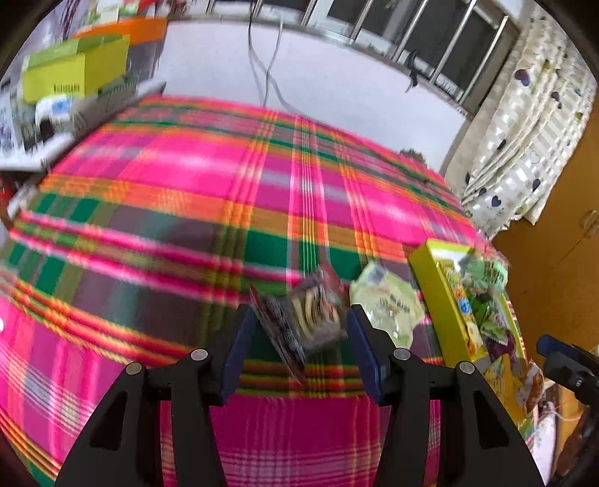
Along the camera's viewing axis, point (329, 386) is 5.5 inches out.
Along the camera's viewing axis, point (298, 438) is 4.4 inches out.
Along the camera's viewing axis, point (296, 345) is 4.8 inches out.
Along the camera's viewing axis, point (365, 59) is 18.1 inches out.
Along the camera's viewing axis, point (163, 277) is 5.9 inches out.
Along the camera's viewing axis, point (344, 148) is 15.2 inches out.
The photo places point (465, 348) at a depth of 5.9 inches.
